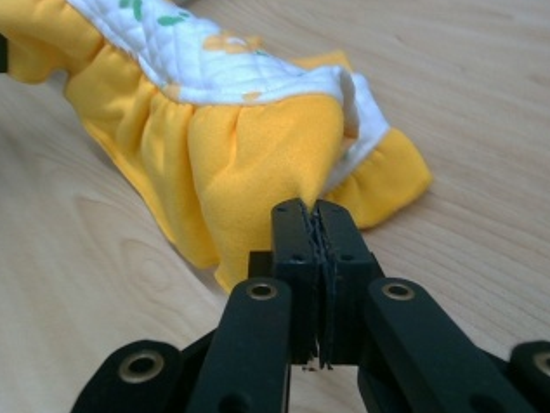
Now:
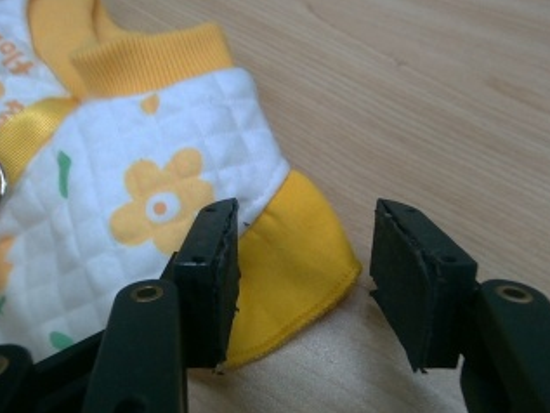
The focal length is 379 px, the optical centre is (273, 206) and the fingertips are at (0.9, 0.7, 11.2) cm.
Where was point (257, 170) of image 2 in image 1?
[371, 127]
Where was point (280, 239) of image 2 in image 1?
[385, 165]
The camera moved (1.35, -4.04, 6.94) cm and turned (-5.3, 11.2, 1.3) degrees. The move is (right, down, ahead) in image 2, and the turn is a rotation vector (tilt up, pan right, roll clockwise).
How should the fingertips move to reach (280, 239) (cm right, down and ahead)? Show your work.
Match in image 1: (385, 165)
Lens distortion: small
Without the rotation = (385, 165) rotated by (5.3, -11.2, -1.3) degrees = (308, 130)
Disparity in y = 130 - 239 = -109 px
Pixels from centre = 130 - 206 = -76 px
Depth = (focal length * move down - pixels from centre * move ahead) / disparity = (379 * (-4.04) - (-76) * 6.94) / (-109) = (-1531.16 - (-527.44)) / (-109) = -1003.72 / (-109) = 9.2 cm
Right of the camera = (x - centre x) * depth / focal length = (280 - 273) * 9.2 / 379 = 0.2 cm
Down from the camera = (y - centre y) * depth / focal length = (239 - 206) * 9.2 / 379 = 0.8 cm
Offset = (right, down, depth) - fingertips = (0.2, 0.8, 9.2) - (0.9, 0.7, 11.2) = (-0.7, 0.1, -2.0) cm
Between the fingers? yes
